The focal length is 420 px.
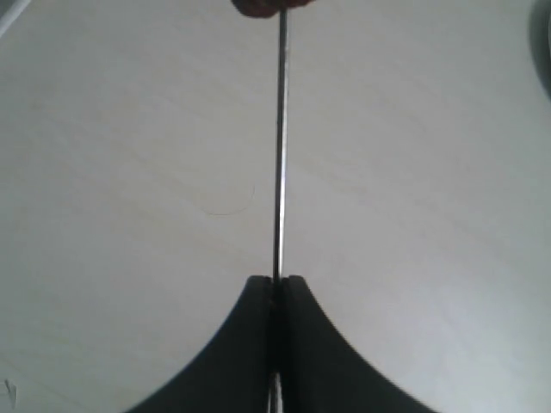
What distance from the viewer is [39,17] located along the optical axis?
0.304 meters

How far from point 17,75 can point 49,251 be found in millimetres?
123

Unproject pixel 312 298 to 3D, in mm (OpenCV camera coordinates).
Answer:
(9, 26, 103)

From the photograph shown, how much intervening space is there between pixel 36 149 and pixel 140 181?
0.070m

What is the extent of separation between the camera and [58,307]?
0.915 feet

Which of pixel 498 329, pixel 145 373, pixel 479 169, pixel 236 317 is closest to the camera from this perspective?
pixel 236 317

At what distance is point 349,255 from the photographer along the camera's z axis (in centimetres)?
36.4

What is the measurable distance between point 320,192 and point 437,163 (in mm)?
133

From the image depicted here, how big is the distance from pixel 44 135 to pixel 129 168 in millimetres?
59

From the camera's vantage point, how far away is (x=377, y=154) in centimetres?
39.2

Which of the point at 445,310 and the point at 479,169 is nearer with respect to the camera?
the point at 445,310

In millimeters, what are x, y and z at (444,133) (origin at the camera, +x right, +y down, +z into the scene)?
(170, -57, 425)

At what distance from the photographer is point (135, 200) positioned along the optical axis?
0.308m

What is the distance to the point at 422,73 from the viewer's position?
428 mm

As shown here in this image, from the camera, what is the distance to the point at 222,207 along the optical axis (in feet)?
1.084

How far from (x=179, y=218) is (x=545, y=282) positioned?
1.242 ft

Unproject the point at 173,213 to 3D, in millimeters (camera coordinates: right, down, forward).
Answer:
(-75, 17, 316)

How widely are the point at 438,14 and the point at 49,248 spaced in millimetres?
426

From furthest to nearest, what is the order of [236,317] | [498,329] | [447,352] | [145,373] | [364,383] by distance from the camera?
[498,329]
[447,352]
[145,373]
[236,317]
[364,383]

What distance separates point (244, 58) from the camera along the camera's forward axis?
1.176 ft

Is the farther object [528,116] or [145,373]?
[528,116]

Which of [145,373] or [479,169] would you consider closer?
[145,373]

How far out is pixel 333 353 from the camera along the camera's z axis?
0.079 meters
